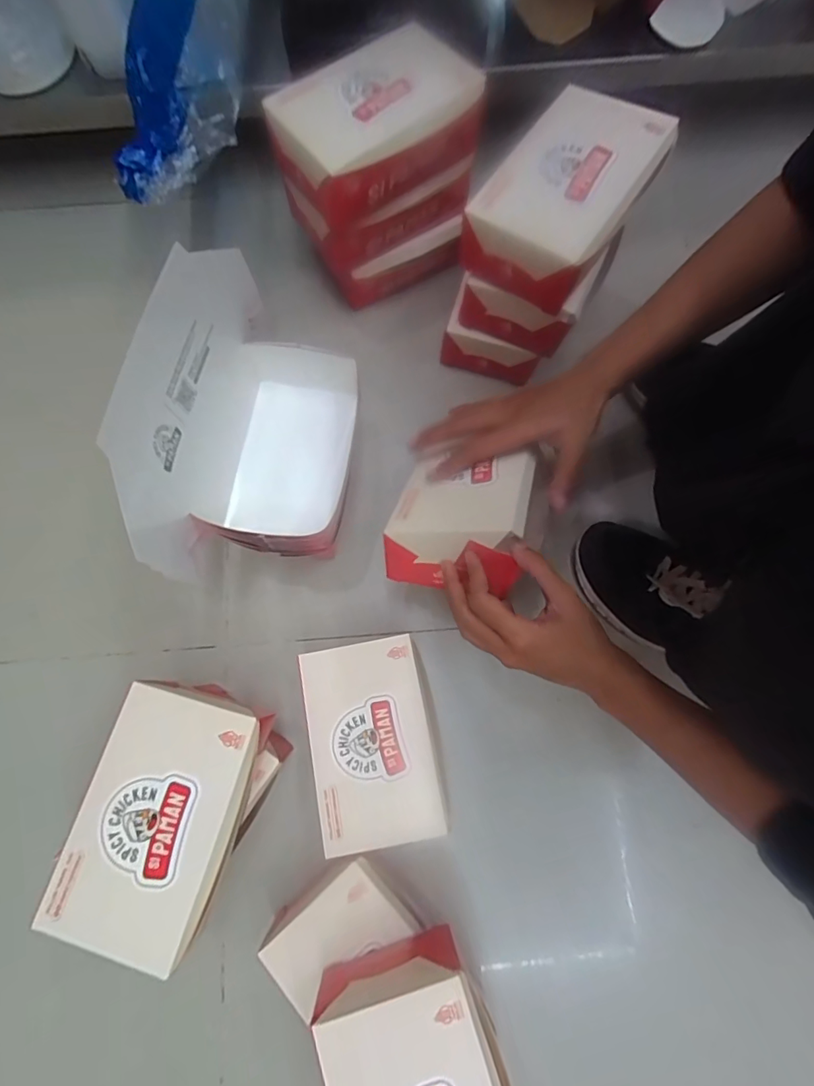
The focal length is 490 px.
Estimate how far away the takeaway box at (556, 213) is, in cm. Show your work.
Edge pixels: (628, 102), (493, 285)
True size ≈ 20.6 cm
Apparent size = sqrt((628 - 493)^2 + (285 - 102)^2) = 227 px
Distance = focal length * true size / apparent size = 490 * 20.6 / 227 = 44.5 cm
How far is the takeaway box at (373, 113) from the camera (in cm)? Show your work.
Edge pixels: (286, 175), (478, 67)
True size ≈ 20.9 cm
Apparent size = sqrt((478 - 286)^2 + (175 - 67)^2) = 220 px
Distance = focal length * true size / apparent size = 490 * 20.9 / 220 = 46.5 cm
